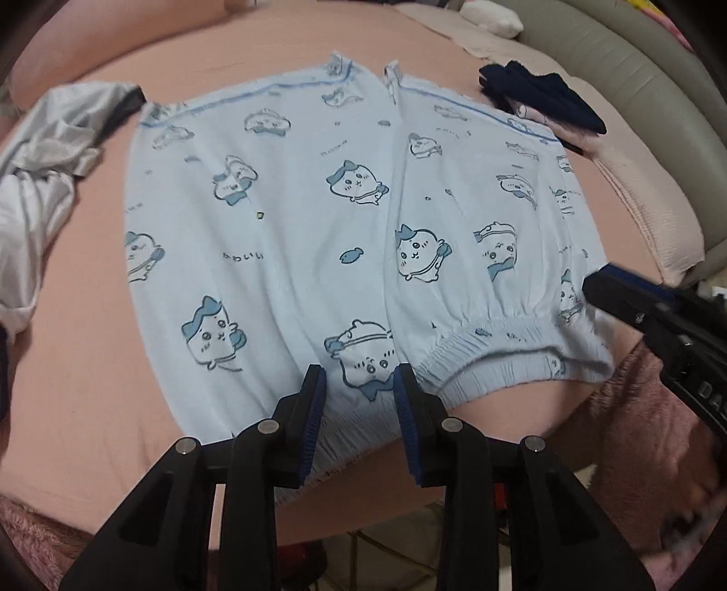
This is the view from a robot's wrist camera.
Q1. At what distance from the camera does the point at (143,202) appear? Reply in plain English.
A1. Approximately 14.1 cm.

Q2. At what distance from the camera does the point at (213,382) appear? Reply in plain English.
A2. Approximately 11.4 cm.

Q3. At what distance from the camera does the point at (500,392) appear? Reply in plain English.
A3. Approximately 13.7 cm.

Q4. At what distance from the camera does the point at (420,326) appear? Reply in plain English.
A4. Approximately 13.7 cm.

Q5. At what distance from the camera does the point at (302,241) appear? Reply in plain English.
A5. Approximately 14.5 cm.

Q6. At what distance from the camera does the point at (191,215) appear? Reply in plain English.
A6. Approximately 14.0 cm.

